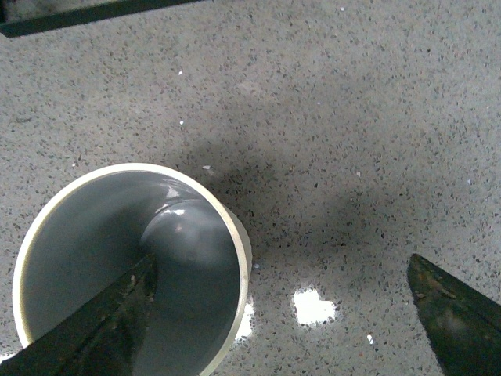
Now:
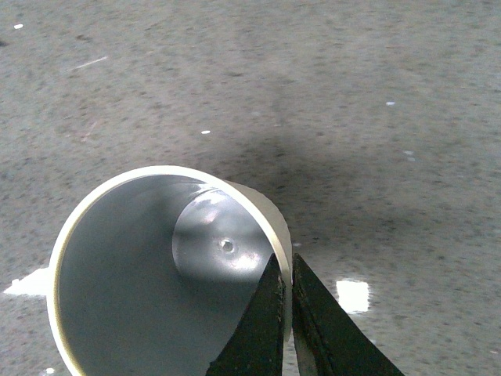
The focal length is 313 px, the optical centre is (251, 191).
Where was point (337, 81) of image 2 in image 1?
[127, 111]
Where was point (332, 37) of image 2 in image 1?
[115, 69]
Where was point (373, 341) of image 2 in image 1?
[204, 371]
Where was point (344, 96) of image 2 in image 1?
[135, 124]
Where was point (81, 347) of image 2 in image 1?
on the gripper
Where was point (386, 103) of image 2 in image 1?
[176, 124]
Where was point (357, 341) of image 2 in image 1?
on the gripper
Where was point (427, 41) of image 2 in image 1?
[205, 60]
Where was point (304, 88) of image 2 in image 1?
[95, 123]
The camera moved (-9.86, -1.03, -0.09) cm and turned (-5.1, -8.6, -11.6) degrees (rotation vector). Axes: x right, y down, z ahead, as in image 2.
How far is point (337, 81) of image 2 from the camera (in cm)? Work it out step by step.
Match in image 1: (127, 111)
Lens distortion: small
Corrected for the turn = (127, 111) rotated by (5.1, 8.6, 11.6) degrees = (196, 66)
Disparity in x = 196 - 337 = -141 px
Pixels from centre = 196 - 251 = -55 px
Depth = (focal length * move right - pixels from centre * move ahead) / disparity = (313 * (-9.86) - (-55) * (-0.09)) / (-141) = (-3086.18 - 4.95) / (-141) = -3091.13 / (-141) = 21.9 cm
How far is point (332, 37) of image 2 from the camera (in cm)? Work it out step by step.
Match in image 1: (115, 69)
Lens distortion: small
Corrected for the turn = (115, 69) rotated by (5.1, 8.6, 11.6) degrees = (192, 22)
Disparity in x = 192 - 332 = -140 px
Pixels from centre = 192 - 251 = -59 px
Depth = (focal length * move right - pixels from centre * move ahead) / disparity = (313 * (-9.86) - (-59) * (-0.09)) / (-140) = (-3086.18 - 5.31) / (-140) = -3091.49 / (-140) = 22.1 cm
